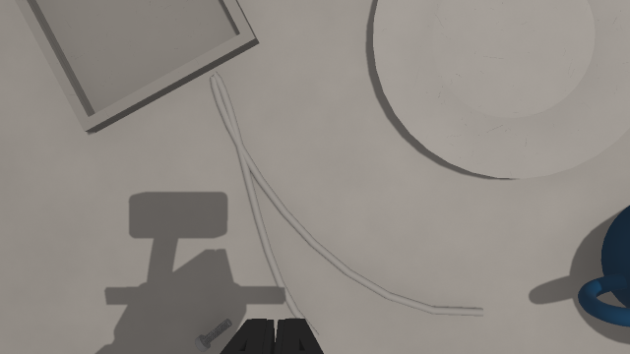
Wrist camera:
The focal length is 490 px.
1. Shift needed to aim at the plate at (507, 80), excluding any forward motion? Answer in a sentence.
I'd say 13.5 centimetres right and 0.8 centimetres up.
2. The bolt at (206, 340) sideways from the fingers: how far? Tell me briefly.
7.0 centimetres left to line up with the bolt at (206, 340).
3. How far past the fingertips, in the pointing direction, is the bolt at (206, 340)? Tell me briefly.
19.3 centimetres forward.
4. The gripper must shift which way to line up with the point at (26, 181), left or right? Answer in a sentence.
It's left for the point at (26, 181).
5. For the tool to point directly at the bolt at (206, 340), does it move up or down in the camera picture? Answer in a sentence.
Go down.
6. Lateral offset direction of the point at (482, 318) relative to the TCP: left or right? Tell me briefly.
Right, no doubt.
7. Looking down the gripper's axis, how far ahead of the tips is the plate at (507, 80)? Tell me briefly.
Around 24.3 centimetres forward.
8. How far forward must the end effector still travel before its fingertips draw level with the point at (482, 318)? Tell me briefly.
Around 19.5 centimetres forward.
